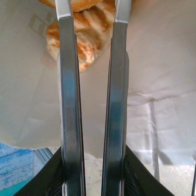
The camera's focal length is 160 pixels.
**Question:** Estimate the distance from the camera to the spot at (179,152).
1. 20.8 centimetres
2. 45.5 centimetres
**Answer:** 1

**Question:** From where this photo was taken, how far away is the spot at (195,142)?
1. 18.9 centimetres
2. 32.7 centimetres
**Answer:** 1

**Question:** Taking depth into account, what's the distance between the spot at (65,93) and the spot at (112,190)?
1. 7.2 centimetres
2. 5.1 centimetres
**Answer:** 2

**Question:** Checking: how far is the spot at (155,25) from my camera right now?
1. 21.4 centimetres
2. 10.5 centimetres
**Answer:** 1

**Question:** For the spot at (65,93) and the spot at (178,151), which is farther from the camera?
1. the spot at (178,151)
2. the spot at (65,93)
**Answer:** 1

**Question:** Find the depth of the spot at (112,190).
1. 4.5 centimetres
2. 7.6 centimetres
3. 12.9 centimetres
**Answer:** 2

